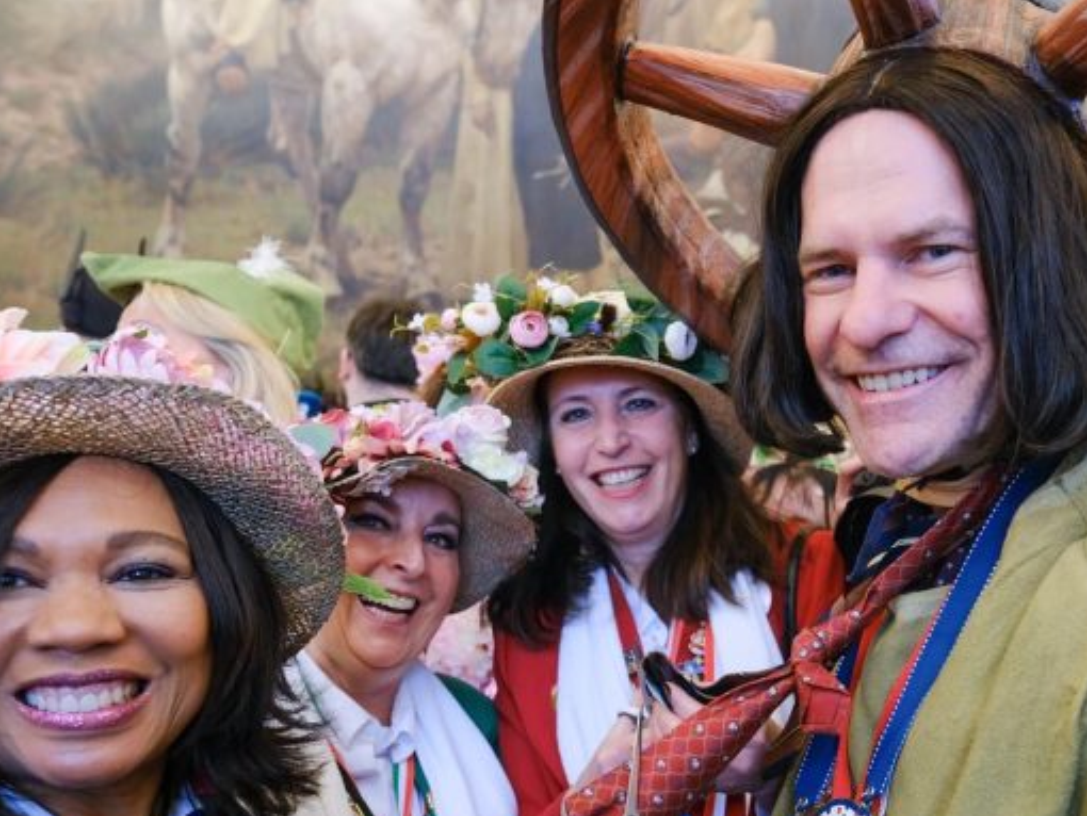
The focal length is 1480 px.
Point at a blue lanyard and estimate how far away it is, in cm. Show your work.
Position in the image: (921, 661)
Edges: (810, 810), (1049, 461)
Apparent size = sqrt((1049 - 810)^2 + (810 - 461)^2) = 423 px
Physical size: about 22.4 cm
Distance from the camera = focal length * physical size / apparent size = 1480 * 22.4 / 423 = 78.4 cm
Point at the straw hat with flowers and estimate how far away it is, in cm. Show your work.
Position in the image: (568, 341)
Edges: (410, 329), (729, 371)
Apparent size = sqrt((729 - 410)^2 + (371 - 329)^2) = 322 px
Physical size: about 32.3 cm
Distance from the camera = focal length * physical size / apparent size = 1480 * 32.3 / 322 = 148.5 cm
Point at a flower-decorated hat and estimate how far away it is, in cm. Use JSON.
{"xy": [13, 422], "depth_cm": 71.7}
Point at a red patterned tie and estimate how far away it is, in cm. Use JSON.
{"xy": [759, 699], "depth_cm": 89.8}
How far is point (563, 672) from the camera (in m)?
1.41
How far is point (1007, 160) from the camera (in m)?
0.77
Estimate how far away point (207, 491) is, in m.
0.81
